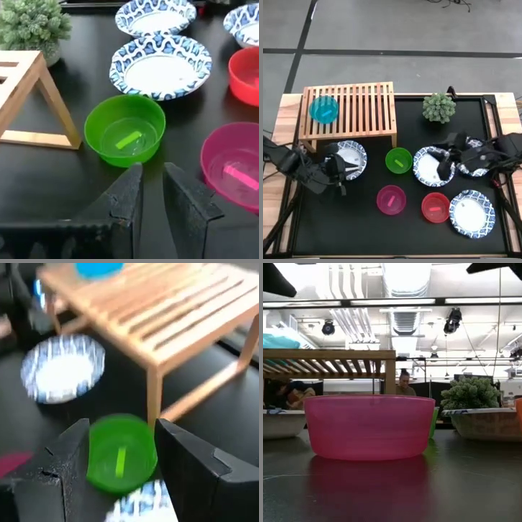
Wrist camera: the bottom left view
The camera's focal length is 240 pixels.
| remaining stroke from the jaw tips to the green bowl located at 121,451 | 23.7 cm |
